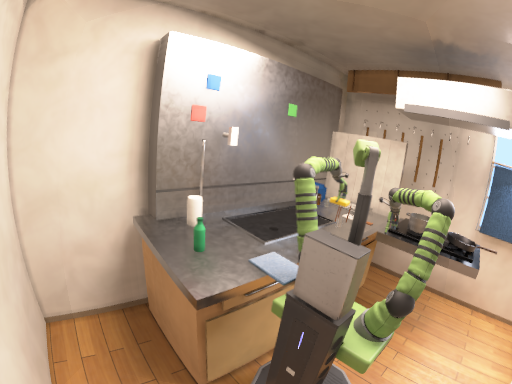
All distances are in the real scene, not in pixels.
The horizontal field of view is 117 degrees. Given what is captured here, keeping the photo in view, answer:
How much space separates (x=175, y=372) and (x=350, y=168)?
2645 millimetres

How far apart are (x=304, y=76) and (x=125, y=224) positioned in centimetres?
217.2

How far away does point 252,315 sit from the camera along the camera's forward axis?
138.2cm

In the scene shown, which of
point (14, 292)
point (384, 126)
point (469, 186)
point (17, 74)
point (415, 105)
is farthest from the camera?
point (384, 126)

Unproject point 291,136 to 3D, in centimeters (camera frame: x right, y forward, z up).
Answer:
(35.3, 244.6, 55.3)

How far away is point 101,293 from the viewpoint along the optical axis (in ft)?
5.745

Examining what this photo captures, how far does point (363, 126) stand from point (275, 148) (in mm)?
1598

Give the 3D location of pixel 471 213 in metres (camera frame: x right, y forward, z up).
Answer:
(2.466, 2.129, -0.246)

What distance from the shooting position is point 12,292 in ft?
2.879

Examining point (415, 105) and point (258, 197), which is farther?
point (258, 197)

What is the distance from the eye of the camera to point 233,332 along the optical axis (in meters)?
1.314

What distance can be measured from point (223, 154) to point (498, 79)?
287.7cm

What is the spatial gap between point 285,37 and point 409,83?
1.261 metres

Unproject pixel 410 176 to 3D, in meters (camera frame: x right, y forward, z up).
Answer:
(1.917, 2.714, 0.192)

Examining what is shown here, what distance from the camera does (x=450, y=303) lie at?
2228 millimetres

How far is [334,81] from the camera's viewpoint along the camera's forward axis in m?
3.028

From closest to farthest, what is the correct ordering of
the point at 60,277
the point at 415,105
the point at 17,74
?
the point at 17,74 → the point at 60,277 → the point at 415,105

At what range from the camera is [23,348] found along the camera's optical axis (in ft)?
2.471

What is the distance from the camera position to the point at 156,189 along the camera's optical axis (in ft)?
5.567

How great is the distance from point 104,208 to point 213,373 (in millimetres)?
1399

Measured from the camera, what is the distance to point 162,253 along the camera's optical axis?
130.6cm

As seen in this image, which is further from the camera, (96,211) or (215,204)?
(215,204)

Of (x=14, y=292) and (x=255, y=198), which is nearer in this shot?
(x=14, y=292)
